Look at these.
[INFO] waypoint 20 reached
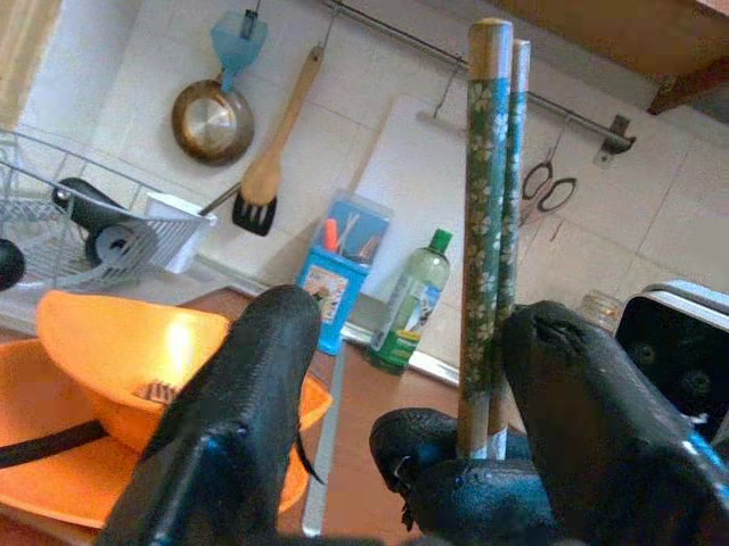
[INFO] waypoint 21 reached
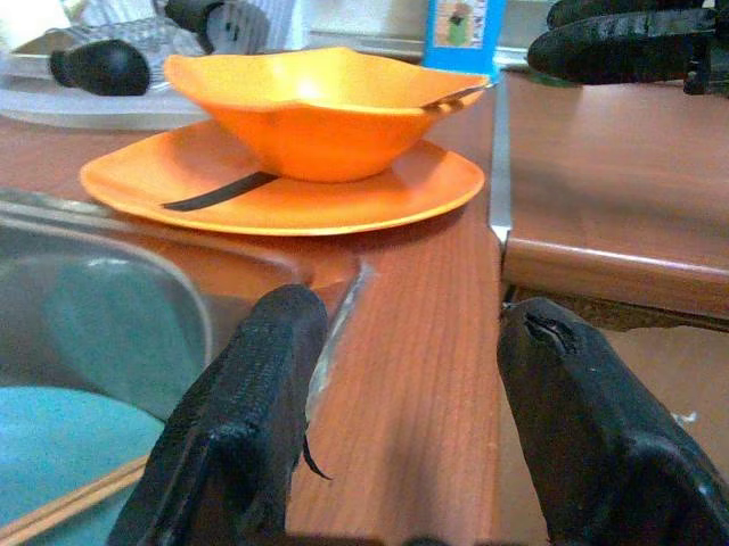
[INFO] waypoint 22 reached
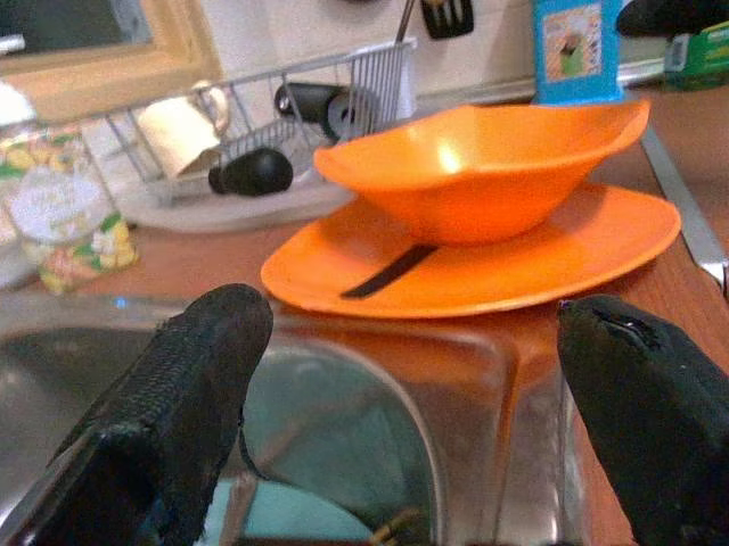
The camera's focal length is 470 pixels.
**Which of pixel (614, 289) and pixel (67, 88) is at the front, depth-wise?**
pixel (614, 289)

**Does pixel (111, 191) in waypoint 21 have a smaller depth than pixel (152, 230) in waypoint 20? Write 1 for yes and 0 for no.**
1

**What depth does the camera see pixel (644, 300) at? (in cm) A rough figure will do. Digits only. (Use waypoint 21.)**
27

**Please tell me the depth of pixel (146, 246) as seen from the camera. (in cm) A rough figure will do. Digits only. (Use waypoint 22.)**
44

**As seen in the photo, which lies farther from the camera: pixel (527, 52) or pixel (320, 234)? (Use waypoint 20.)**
pixel (320, 234)

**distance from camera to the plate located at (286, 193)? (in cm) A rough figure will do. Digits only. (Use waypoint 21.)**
28

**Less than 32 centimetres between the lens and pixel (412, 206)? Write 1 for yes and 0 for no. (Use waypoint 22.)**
1

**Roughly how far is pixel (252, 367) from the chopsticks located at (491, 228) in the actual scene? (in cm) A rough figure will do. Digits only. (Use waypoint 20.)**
6

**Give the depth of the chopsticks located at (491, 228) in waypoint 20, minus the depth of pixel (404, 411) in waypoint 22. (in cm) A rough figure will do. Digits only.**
-9

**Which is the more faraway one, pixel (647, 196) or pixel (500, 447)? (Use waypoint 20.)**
pixel (647, 196)

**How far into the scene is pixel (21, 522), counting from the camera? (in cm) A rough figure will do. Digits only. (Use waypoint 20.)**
21

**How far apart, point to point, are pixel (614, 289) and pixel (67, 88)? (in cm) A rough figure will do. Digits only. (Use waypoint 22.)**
57

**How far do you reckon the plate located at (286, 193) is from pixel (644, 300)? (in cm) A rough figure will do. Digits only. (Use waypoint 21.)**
22

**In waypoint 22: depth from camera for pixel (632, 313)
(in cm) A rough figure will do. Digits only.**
8

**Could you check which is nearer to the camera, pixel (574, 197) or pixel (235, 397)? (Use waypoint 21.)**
pixel (235, 397)

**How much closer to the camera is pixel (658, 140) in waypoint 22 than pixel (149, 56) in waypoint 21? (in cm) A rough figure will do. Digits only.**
7

